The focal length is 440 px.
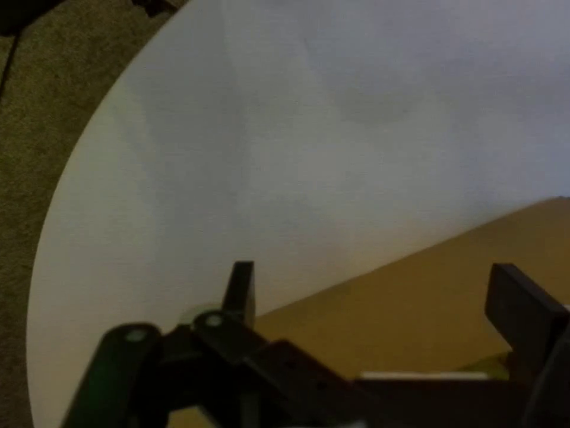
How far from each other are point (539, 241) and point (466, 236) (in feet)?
0.346

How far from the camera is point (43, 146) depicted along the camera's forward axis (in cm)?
151.9

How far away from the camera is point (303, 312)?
508mm

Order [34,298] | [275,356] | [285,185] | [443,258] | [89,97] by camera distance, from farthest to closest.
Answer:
1. [89,97]
2. [34,298]
3. [285,185]
4. [443,258]
5. [275,356]

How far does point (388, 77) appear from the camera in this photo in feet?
1.618

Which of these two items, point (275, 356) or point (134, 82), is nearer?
point (275, 356)

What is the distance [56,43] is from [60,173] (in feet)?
1.405

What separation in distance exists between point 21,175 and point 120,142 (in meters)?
1.212

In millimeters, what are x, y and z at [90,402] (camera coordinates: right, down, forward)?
(-38, 37, 86)

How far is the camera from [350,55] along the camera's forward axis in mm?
496

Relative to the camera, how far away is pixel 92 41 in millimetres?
1407

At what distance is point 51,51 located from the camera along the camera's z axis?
4.719ft

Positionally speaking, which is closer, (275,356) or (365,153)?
(275,356)

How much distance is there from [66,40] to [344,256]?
1.320 metres

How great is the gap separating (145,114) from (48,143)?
3.766ft

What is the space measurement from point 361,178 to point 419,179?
0.068m

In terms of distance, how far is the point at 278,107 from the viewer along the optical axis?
1.729 ft

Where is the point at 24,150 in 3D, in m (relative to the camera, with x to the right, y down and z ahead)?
(-0.910, -0.221, 1.537)

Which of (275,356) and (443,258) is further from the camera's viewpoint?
(443,258)

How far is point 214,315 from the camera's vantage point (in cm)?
11.7

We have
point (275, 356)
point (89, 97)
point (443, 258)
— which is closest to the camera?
point (275, 356)

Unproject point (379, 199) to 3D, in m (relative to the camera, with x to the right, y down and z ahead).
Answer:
(0.115, -0.018, 0.527)

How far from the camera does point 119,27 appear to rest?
138.0cm
